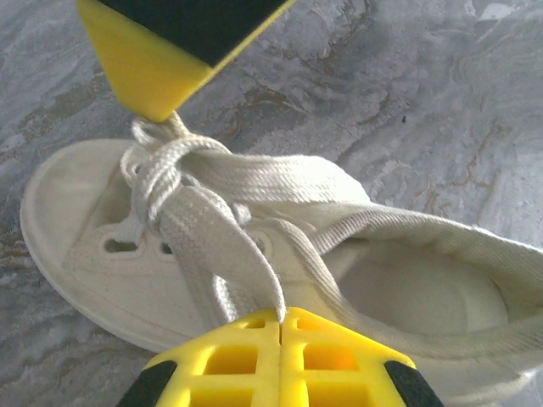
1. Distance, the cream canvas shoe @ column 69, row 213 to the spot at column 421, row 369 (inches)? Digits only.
6.2
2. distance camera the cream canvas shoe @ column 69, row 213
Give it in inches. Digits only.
6.0
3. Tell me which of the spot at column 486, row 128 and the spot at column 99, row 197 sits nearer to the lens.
spot at column 99, row 197
